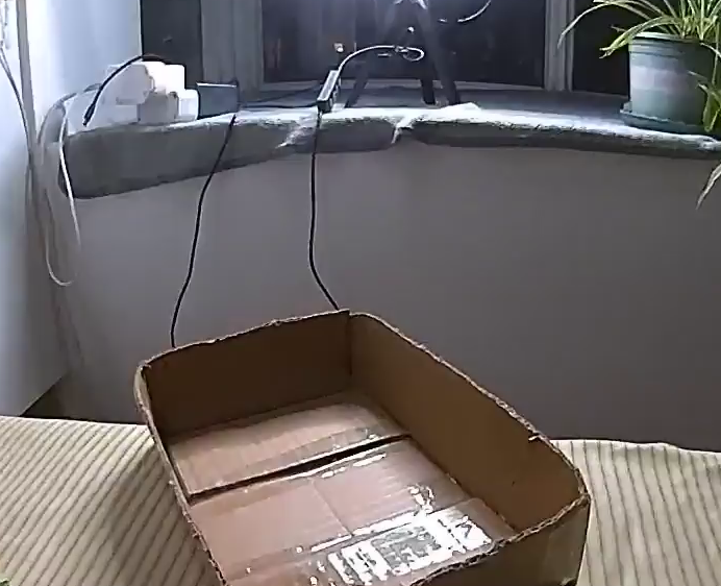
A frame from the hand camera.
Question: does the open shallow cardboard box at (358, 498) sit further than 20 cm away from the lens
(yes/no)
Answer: yes

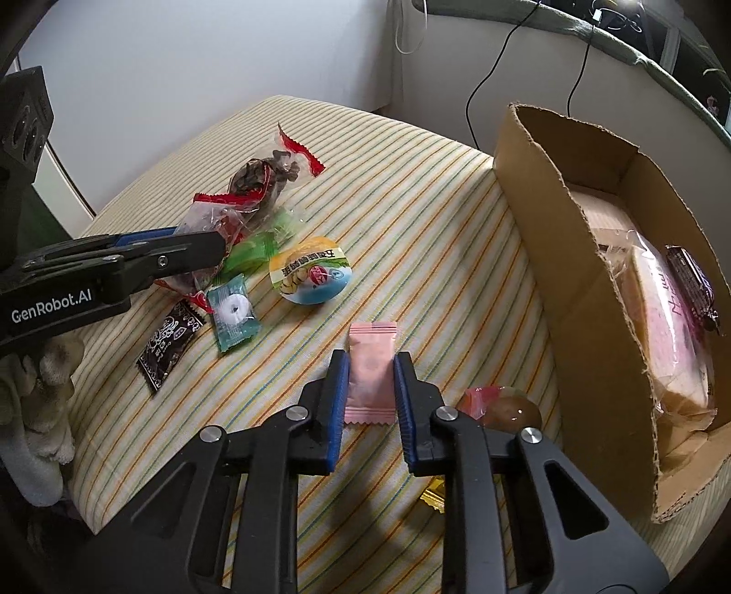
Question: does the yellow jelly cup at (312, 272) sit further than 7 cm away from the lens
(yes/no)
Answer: yes

